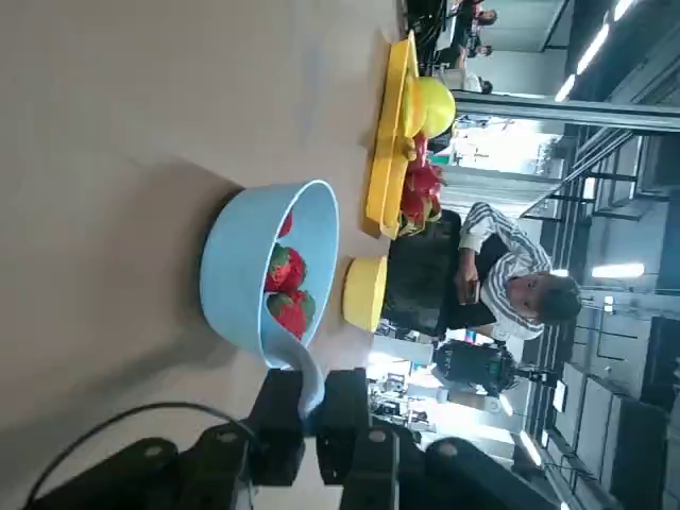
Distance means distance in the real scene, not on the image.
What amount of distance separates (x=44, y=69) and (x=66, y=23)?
0.018 meters

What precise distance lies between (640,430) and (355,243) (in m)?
5.813

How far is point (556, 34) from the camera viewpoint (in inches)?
234.90

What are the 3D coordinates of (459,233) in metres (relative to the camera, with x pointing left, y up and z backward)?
(-0.445, 0.100, -1.574)

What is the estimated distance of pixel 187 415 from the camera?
24.2 cm

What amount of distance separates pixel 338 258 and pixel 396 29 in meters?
0.424

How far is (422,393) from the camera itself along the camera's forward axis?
2548mm

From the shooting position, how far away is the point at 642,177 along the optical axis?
530.2 cm

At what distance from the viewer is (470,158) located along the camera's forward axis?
671.9 cm

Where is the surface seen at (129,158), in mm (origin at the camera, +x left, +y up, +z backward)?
(88, 41, -168)

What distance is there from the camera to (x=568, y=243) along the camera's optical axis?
21.590ft

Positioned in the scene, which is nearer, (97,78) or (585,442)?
(97,78)

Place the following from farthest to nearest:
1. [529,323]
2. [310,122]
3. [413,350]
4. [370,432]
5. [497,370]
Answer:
[413,350] > [497,370] > [529,323] > [310,122] > [370,432]

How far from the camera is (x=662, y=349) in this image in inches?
192.25

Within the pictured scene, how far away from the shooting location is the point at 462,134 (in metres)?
6.585

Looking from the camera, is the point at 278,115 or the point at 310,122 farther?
the point at 310,122

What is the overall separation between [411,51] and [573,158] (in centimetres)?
671.5

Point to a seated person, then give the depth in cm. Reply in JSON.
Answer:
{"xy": [499, 283], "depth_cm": 147.3}
